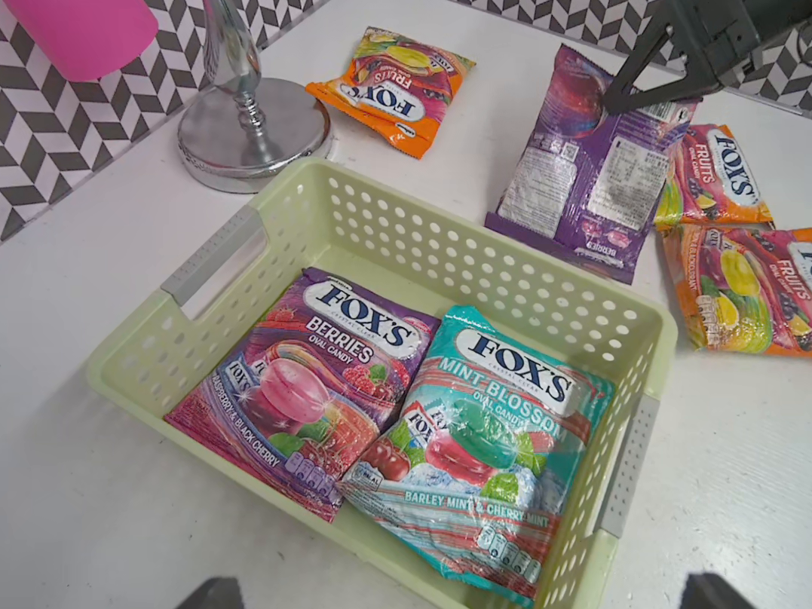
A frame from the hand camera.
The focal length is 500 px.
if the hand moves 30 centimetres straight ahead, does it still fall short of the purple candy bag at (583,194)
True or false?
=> true
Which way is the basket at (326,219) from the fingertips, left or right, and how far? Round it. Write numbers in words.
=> left: nine centimetres
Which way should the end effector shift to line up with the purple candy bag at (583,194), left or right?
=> right
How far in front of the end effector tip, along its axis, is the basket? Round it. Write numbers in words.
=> thirty-five centimetres
